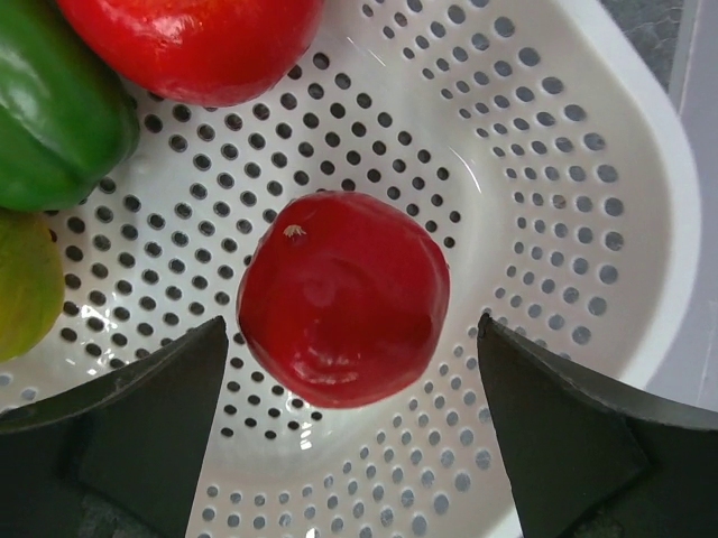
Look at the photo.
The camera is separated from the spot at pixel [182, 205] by 18.7 centimetres.
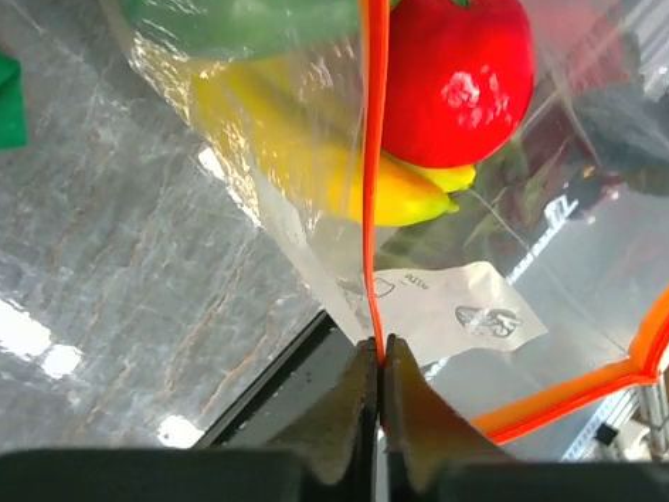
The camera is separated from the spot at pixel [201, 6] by 16.9 centimetres.
